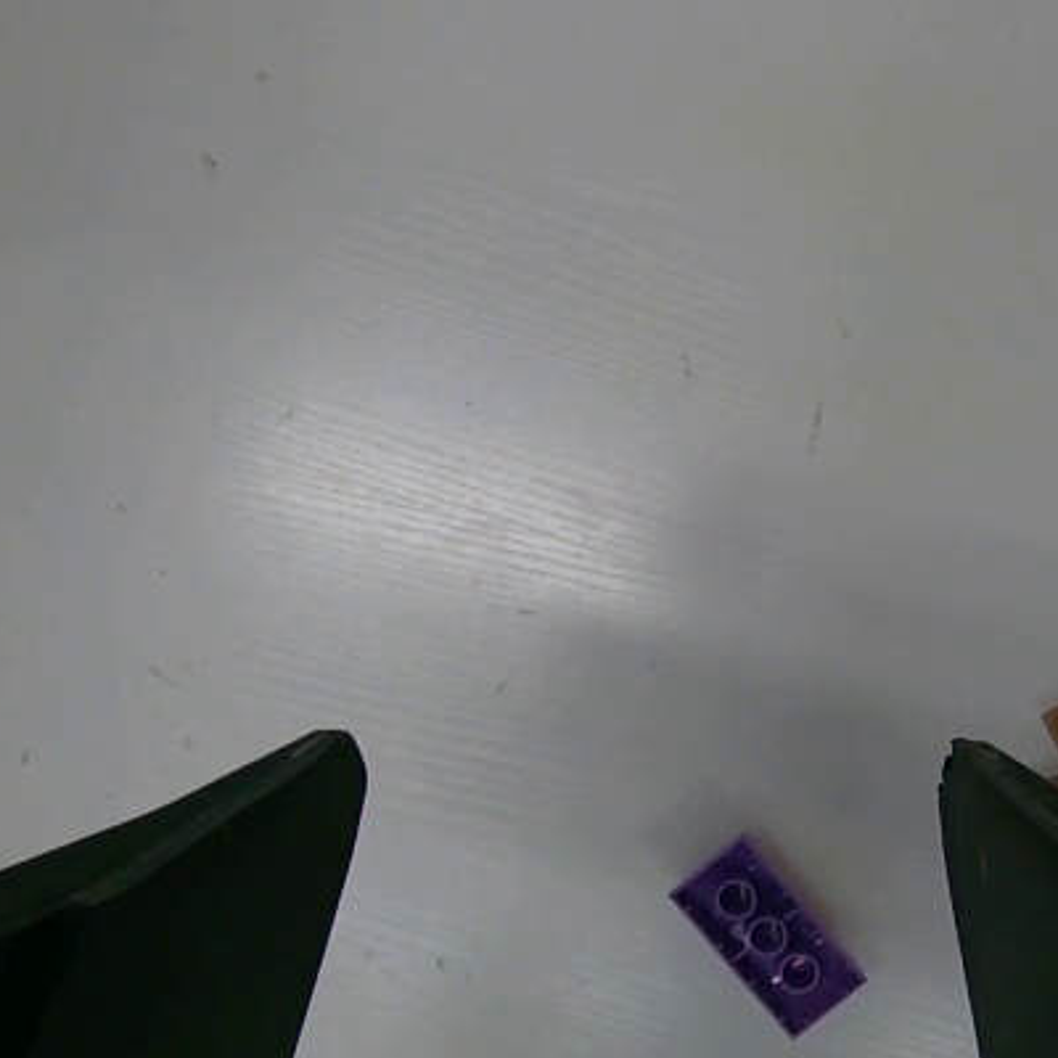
left or right: which way must the purple lego at pixel (733, 897) shift to be centred horizontally in the frame? Answer: left
Compared with 4 centimetres, is the purple lego at pixel (733, 897) narrower? Answer yes or no. Answer: yes
